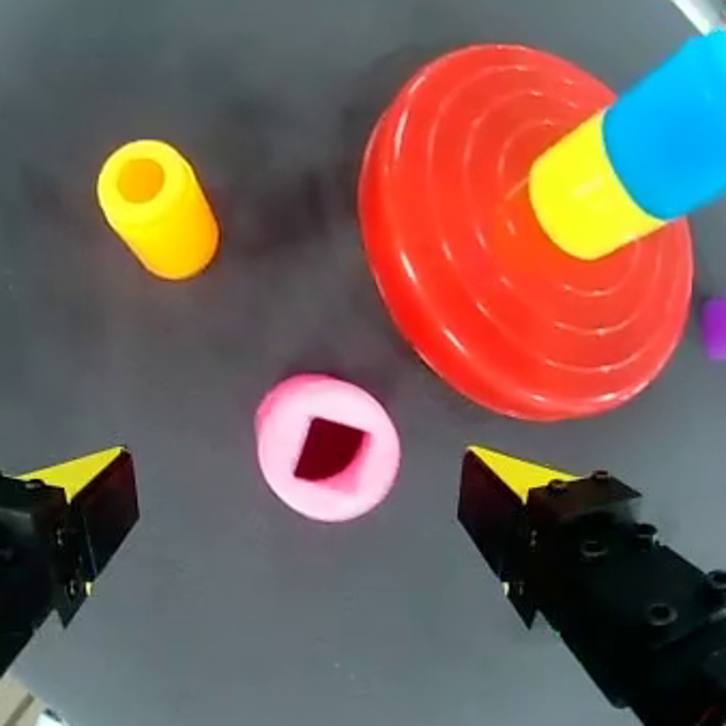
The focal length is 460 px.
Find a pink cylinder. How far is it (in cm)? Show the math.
Pixel: (329, 443)
Edge pixels: (258, 447), (398, 447)
Apparent size = 398 - 258 = 140 px
Physical size ≈ 3.4 cm
Depth = focal length × physical size / apparent size = 460 × 3.4 / 140 = 11.2 cm
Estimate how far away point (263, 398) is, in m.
0.158
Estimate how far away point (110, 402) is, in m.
0.153
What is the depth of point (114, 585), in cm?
14.0
